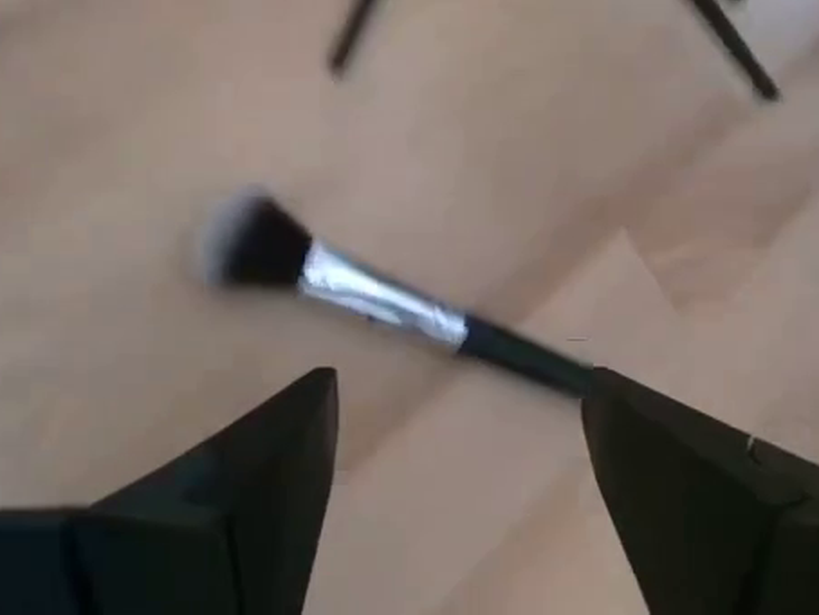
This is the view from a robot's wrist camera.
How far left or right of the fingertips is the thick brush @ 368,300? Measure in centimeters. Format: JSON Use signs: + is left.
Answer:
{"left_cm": 2.1}
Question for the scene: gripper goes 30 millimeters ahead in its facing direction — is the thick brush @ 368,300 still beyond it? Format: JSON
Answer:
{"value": true}
